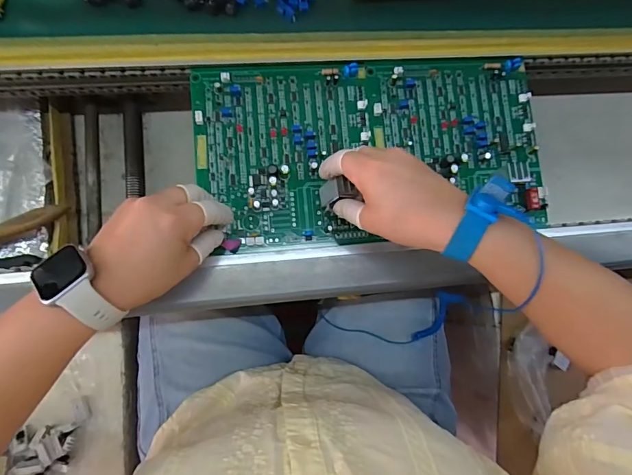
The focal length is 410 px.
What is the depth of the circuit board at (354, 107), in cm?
41.2
